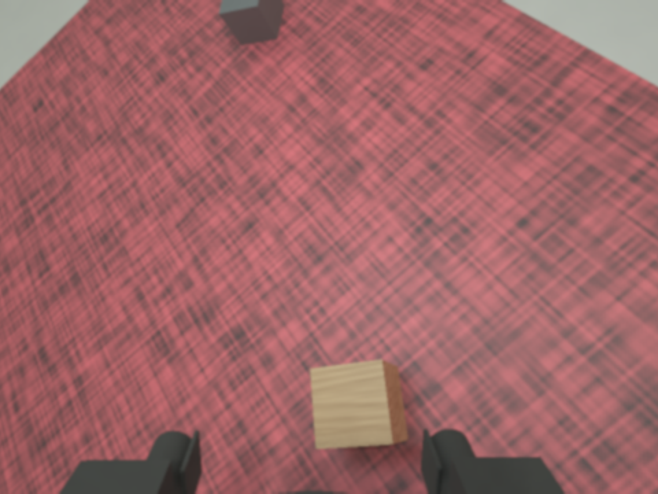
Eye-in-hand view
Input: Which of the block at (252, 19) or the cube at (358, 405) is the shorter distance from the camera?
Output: cube
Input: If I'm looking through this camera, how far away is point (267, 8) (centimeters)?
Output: 35.1
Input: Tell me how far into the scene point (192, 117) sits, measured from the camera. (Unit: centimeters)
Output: 37.2
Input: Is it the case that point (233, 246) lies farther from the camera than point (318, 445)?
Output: Yes.
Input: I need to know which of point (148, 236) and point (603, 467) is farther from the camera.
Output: point (148, 236)
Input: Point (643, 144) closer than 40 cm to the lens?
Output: Yes.
